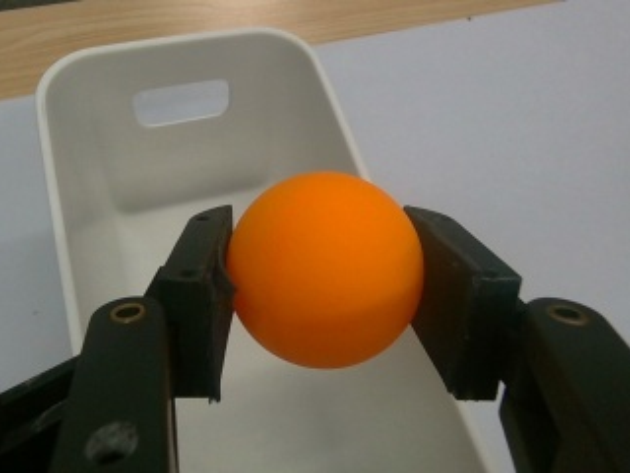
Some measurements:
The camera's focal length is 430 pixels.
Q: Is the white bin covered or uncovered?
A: The white bin is uncovered.
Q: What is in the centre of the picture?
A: It is an orange ball.
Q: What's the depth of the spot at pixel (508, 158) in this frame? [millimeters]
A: 287mm
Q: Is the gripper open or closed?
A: Closed on an object
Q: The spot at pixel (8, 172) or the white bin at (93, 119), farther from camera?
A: the spot at pixel (8, 172)
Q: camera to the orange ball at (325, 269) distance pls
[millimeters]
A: 85mm
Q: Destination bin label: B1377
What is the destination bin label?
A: The destination bin label is B1377.
